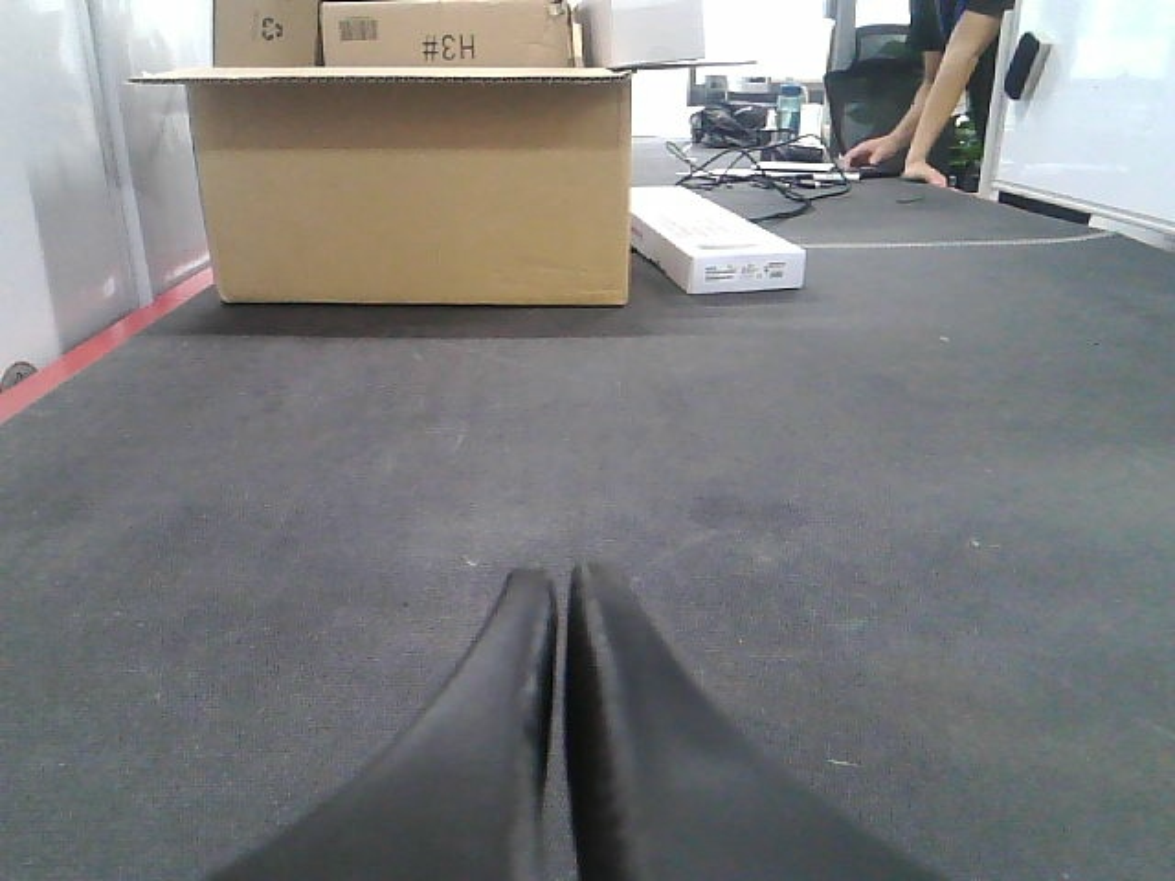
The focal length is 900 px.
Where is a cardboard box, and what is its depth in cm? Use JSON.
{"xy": [360, 184], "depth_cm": 94.3}
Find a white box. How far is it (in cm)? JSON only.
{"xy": [704, 246], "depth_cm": 108.2}
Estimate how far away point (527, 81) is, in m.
0.84
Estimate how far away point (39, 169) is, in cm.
87.2
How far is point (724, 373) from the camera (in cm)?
78.3
